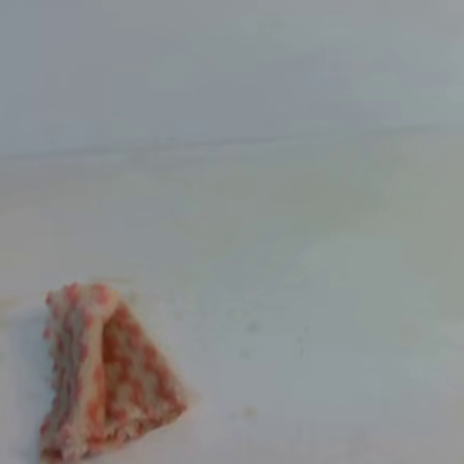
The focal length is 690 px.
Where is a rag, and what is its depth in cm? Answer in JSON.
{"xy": [104, 375], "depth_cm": 35.1}
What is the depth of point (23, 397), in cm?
36.1
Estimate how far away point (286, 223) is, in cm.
48.9
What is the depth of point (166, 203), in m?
0.513
